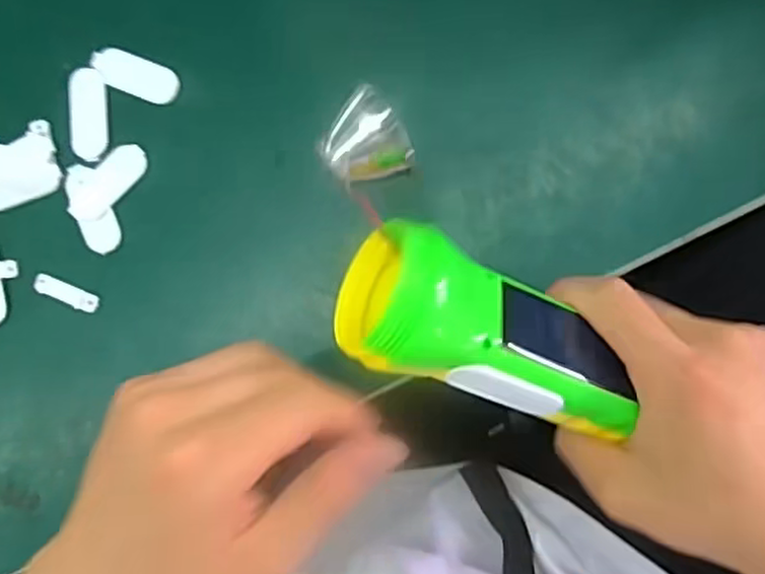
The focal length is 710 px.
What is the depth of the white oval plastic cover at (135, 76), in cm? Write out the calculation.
Edges: (90, 58), (178, 92)
Actual size ≈ 5.1 cm
Size in the image = √((178 - 90)² + (92 - 58)²) = 94 px
Distance from the camera = focal length × actual size / size in the image = 710 × 5.1 / 94 = 38.5 cm
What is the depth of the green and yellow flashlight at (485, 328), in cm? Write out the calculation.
Edges: (332, 316), (639, 408)
Actual size ≈ 11.9 cm
Size in the image = √((639 - 332)² + (408 - 316)²) = 320 px
Distance from the camera = focal length × actual size / size in the image = 710 × 11.9 / 320 = 26.4 cm
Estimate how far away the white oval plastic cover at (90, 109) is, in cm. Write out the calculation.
Edges: (87, 67), (90, 162)
Actual size ≈ 5.2 cm
Size in the image = √((90 - 87)² + (162 - 67)²) = 95 px
Distance from the camera = focal length × actual size / size in the image = 710 × 5.2 / 95 = 38.9 cm
